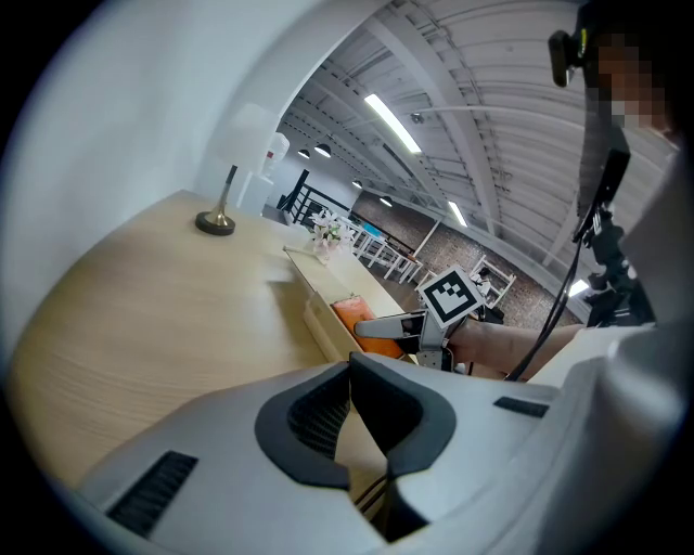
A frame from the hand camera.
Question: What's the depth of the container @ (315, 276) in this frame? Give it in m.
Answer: roughly 0.38 meters

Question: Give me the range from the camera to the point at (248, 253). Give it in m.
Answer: roughly 0.44 meters

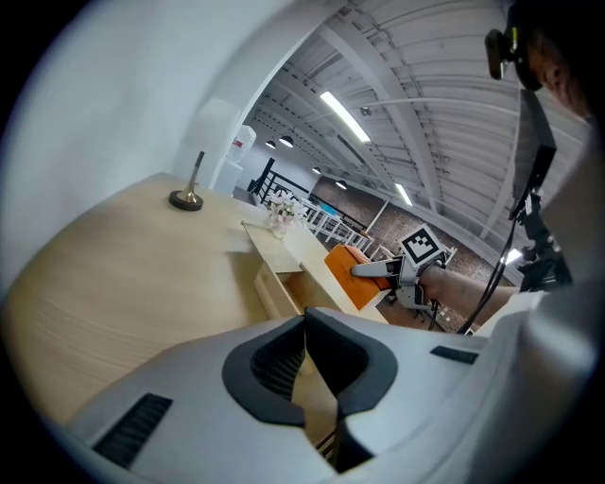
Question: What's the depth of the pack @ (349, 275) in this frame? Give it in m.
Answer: roughly 0.31 meters

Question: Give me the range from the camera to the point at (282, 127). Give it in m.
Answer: roughly 4.28 meters

